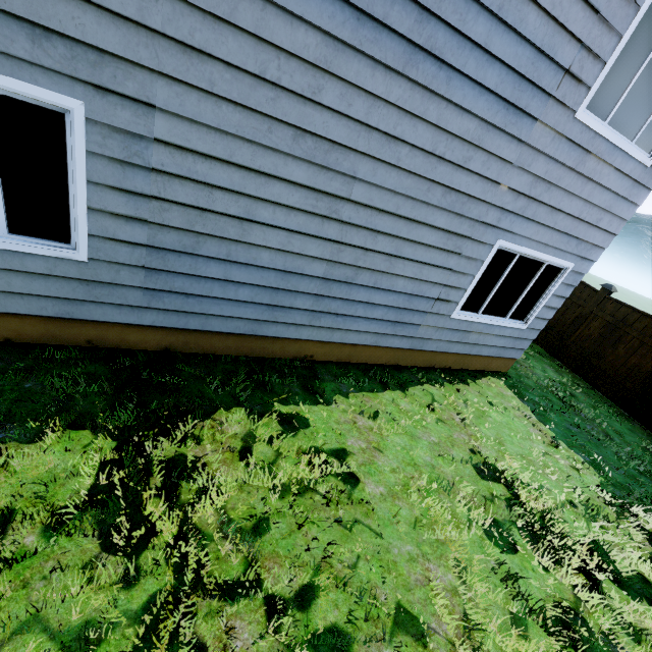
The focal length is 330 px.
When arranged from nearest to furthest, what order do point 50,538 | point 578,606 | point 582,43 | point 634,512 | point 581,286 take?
1. point 50,538
2. point 578,606
3. point 582,43
4. point 634,512
5. point 581,286

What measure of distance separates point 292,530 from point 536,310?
5.72 metres

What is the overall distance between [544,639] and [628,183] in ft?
19.7

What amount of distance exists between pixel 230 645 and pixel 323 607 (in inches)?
27.8

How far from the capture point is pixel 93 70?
2.52 metres

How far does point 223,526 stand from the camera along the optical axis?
8.98ft

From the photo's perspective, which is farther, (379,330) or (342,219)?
(379,330)

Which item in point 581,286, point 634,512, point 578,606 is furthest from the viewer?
point 581,286

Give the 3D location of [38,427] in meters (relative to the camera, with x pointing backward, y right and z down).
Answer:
(-2.92, -2.58, 0.91)

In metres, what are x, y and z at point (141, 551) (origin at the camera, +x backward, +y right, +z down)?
(-2.37, -1.34, 1.64)

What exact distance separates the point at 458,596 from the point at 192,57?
5149 mm

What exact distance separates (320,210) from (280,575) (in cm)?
350

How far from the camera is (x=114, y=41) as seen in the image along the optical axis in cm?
246

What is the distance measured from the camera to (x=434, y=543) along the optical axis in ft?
10.7

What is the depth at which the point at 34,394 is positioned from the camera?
3.11 metres

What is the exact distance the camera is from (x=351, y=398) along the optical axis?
470cm

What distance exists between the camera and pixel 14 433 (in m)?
2.80

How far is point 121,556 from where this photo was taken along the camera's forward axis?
2367 mm

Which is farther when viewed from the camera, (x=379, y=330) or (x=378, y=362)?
(x=378, y=362)

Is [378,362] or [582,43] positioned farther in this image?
[378,362]

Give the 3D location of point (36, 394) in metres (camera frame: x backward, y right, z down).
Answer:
(-3.17, -2.82, 0.67)

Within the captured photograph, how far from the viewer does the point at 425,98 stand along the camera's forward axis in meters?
3.38

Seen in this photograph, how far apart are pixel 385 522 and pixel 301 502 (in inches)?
35.1
